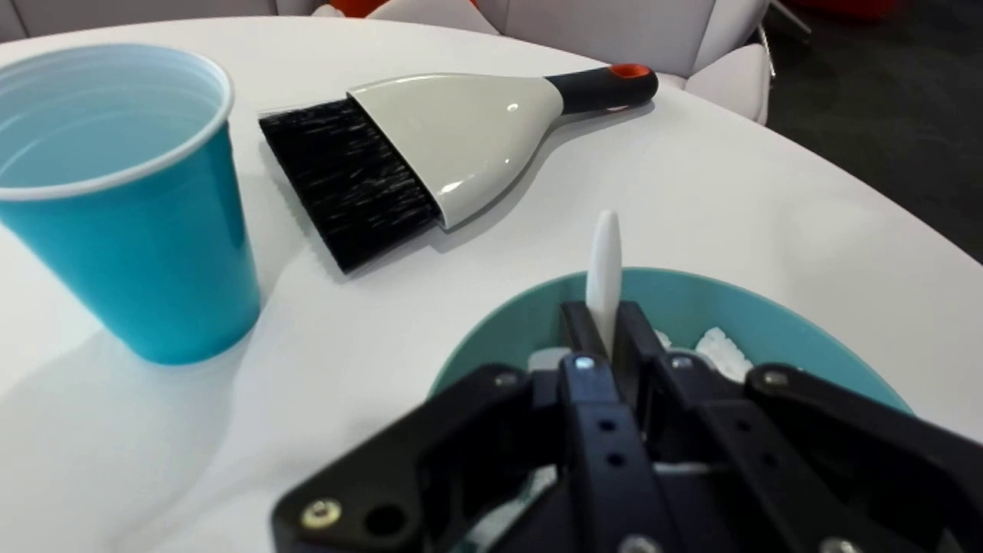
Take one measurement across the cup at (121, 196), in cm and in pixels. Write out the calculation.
Actual size ≈ 13.2 cm
Edges: (102, 45), (142, 357)
Apparent size = √((142 - 102)² + (357 - 45)²) = 315 px
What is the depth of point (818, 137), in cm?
181.3
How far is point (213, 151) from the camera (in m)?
0.202
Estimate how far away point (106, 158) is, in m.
0.244
